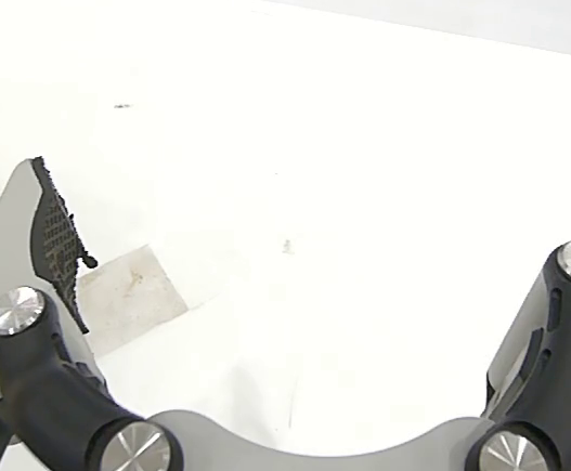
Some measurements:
Depth check: is the surface at <400, 3> in front of the surface at <83, 187> from the camera's point of view? True or false?
False.
does the surface at <544, 31> sit closer to the lens than the surface at <173, 296> does
True or false?
False.
How far is the surface at <83, 187> from the surface at <400, 3>? Answer in meters. Just the number.
1.343
how far is the surface at <544, 31> from the surface at <173, 296> in real life
Answer in meters. Just the number.
1.506
